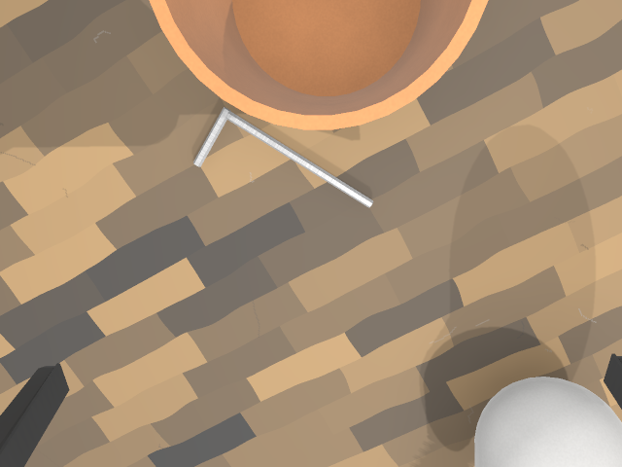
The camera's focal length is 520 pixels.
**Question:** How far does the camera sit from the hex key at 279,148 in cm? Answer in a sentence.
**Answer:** It's 19.0 cm away.

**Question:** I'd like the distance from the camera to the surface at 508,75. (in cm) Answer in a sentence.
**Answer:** I'd estimate 18.1 cm.

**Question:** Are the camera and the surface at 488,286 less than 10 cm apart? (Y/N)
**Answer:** N

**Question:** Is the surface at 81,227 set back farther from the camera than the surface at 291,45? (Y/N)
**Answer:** Y

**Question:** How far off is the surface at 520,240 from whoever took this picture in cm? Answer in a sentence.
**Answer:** It's about 19.8 cm away.

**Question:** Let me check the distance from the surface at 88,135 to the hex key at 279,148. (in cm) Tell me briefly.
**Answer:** Best guess: 7.1 cm.

